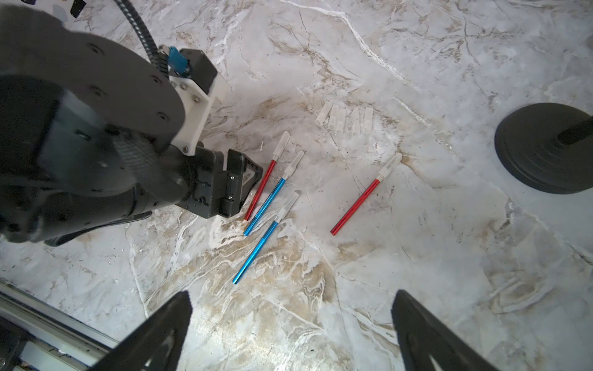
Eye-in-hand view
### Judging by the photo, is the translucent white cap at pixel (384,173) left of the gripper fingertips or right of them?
right

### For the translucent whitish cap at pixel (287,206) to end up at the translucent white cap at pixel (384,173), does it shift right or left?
right

